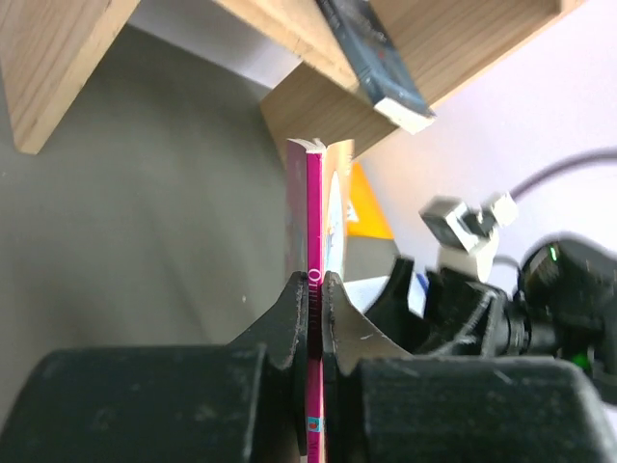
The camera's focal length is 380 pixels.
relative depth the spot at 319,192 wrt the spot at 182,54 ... -45 cm
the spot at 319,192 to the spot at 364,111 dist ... 48 cm
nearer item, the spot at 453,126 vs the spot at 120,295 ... The spot at 120,295
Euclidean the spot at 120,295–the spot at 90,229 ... 6 cm
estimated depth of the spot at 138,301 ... 33 cm
